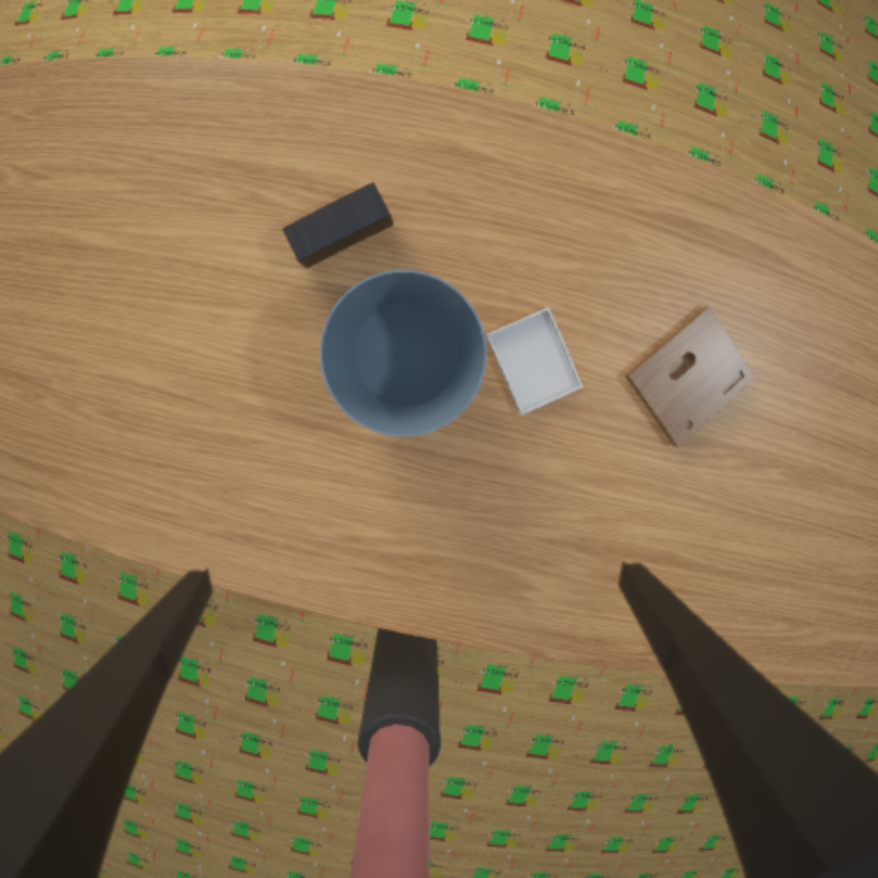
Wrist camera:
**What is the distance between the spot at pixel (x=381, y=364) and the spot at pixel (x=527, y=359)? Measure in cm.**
approximately 13.4 centimeters

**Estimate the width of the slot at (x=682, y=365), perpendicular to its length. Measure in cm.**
approximately 1.5 centimeters

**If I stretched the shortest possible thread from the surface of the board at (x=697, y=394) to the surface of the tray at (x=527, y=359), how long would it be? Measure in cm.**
approximately 4.5 centimeters

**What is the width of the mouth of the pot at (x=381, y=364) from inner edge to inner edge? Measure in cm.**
approximately 12.2 centimeters

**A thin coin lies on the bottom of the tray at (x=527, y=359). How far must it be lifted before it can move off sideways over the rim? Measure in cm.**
approximately 0.8 centimeters

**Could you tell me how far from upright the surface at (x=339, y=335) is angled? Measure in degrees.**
approximately 8 deg

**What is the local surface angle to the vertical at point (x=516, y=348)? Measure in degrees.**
approximately 90 deg

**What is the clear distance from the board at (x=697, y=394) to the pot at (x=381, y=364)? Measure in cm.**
approximately 15.2 centimeters

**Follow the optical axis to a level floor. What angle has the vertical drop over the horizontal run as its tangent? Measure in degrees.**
approximately 82 deg

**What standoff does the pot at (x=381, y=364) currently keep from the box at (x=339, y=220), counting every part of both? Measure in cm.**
approximately 5.6 centimeters

